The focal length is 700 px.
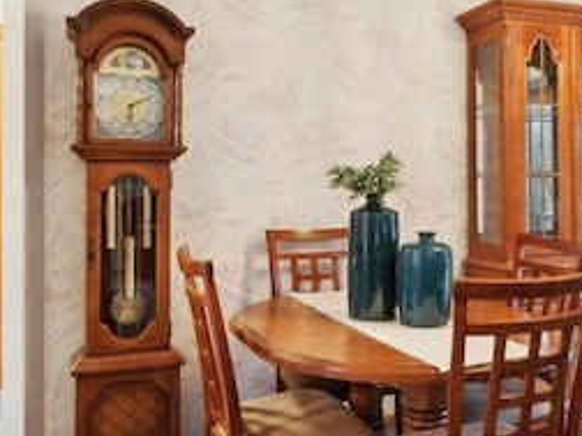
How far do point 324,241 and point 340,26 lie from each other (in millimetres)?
1058

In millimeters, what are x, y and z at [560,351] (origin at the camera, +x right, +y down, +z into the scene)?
(638, 319, 1577)

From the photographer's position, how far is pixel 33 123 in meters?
3.11

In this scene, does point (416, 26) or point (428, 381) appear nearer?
point (428, 381)

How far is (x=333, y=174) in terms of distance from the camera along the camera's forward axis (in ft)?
8.55

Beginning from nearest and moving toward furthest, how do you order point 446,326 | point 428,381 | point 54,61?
point 428,381 → point 446,326 → point 54,61

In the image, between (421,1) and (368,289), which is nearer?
(368,289)

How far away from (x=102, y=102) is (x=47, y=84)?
14.5 inches

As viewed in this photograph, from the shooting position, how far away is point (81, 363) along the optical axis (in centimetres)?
286

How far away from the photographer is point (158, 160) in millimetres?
2969

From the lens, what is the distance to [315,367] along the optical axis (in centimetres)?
186

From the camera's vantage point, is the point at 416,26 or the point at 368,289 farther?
the point at 416,26

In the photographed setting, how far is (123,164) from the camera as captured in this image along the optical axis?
2.94 metres

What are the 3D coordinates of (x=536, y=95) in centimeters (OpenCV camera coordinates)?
(124, -62, 337)

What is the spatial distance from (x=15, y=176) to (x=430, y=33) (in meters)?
2.04

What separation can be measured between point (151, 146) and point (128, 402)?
100cm

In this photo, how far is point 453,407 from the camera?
154 cm

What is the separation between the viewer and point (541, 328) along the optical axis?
4.87 ft

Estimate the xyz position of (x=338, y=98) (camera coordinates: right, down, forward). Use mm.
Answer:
(251, -592, 3473)

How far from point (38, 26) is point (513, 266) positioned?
2161 mm

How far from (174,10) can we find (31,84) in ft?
2.22

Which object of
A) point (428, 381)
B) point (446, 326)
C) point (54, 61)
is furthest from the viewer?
point (54, 61)

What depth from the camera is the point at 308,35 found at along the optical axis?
3426 mm
